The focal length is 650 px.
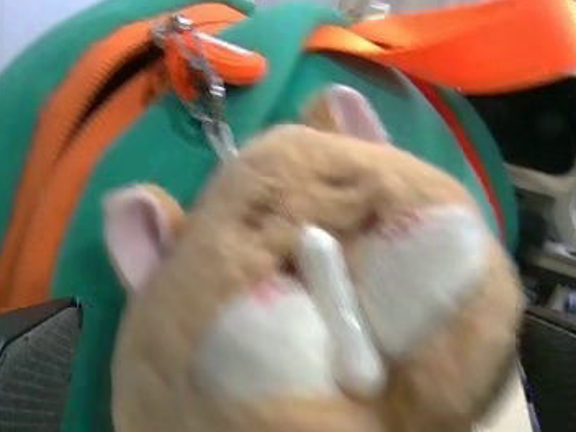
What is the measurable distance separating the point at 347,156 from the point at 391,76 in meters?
0.069

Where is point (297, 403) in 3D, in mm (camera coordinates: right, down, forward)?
(1, 26, 87)

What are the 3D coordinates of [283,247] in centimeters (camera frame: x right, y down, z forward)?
(-0.1, 0.5, 9.8)

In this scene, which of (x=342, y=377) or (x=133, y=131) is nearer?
(x=342, y=377)

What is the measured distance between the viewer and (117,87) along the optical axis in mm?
141

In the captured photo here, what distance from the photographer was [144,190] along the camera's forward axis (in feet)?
0.374

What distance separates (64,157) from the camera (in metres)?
0.133

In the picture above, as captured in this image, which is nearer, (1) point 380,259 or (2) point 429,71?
(1) point 380,259

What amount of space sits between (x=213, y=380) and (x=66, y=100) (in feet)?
0.251

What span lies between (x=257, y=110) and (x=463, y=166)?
0.064 metres

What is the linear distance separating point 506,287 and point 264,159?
0.042m

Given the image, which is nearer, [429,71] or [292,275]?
[292,275]

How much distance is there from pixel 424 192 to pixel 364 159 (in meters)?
0.011

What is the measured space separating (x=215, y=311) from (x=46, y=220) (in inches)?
2.09

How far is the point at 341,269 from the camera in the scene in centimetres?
9.7

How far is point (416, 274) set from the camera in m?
0.095

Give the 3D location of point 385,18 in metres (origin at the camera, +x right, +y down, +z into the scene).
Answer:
(0.025, -0.051, 0.177)

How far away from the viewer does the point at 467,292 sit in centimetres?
9.4

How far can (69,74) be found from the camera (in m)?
0.140

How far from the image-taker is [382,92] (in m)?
0.163

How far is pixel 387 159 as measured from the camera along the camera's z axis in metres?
0.105
